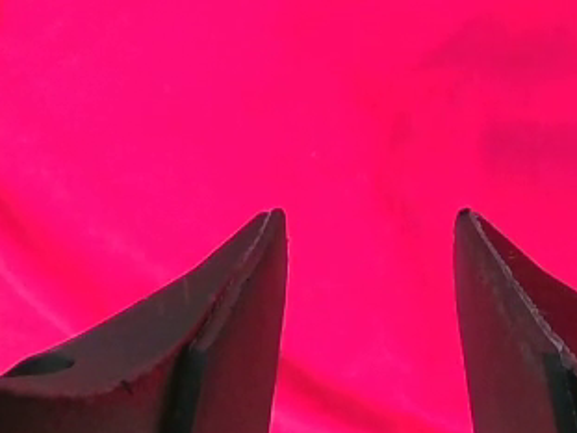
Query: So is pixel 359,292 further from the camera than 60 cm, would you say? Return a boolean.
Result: False
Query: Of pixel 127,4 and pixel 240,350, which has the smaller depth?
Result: pixel 240,350
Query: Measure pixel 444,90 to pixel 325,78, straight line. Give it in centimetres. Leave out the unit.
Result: 3.4
